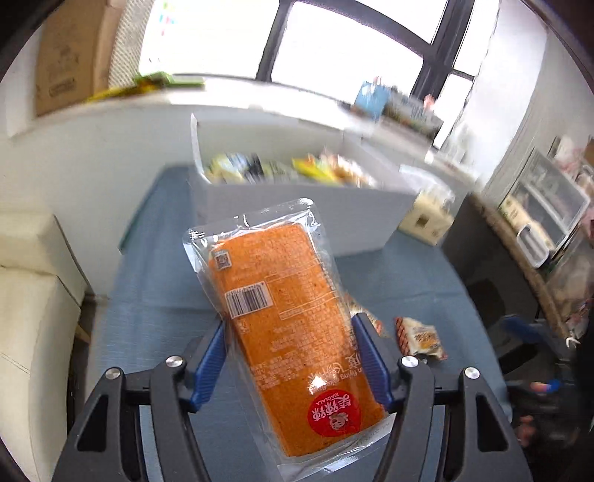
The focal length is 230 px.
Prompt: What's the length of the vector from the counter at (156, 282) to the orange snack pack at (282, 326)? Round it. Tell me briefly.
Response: ~0.19 m

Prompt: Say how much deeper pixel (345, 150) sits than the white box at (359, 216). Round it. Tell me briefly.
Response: 0.12 m.

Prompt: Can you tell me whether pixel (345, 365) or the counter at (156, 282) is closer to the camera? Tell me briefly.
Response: Going with pixel (345, 365).

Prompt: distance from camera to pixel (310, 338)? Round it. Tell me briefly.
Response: Roughly 0.10 m.

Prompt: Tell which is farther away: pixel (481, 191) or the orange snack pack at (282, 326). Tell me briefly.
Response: That would be pixel (481, 191).

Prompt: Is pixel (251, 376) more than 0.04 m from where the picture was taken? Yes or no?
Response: yes

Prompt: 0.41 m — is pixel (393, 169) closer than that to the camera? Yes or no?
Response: yes

